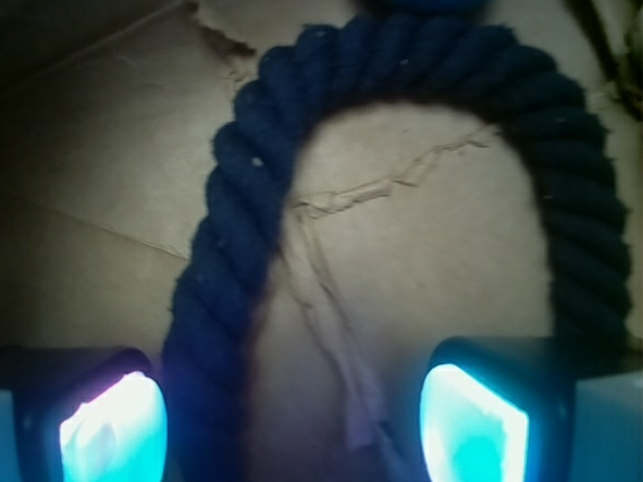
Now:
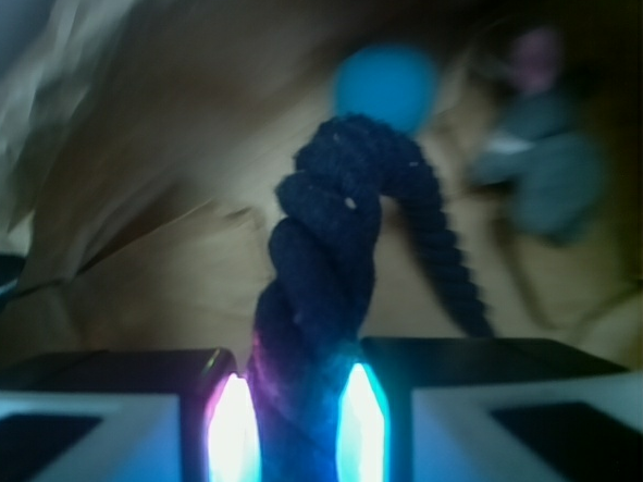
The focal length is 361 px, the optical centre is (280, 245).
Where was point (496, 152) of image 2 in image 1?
out of view
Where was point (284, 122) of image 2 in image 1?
out of view
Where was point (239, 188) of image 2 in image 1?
[238, 18]
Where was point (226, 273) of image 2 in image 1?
[187, 177]
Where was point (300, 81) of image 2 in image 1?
out of view
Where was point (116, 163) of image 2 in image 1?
out of view
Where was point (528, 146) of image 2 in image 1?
out of view
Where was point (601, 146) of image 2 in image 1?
out of view
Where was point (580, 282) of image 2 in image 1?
out of view
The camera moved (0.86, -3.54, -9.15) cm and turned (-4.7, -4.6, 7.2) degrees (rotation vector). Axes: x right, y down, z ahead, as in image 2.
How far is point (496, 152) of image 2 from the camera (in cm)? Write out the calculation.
Match in image 1: out of view, so can't triangulate
Estimated depth ≈ 13.8 cm
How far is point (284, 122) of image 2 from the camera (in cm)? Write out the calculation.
Match in image 1: out of view, so can't triangulate
Estimated depth ≈ 17.1 cm
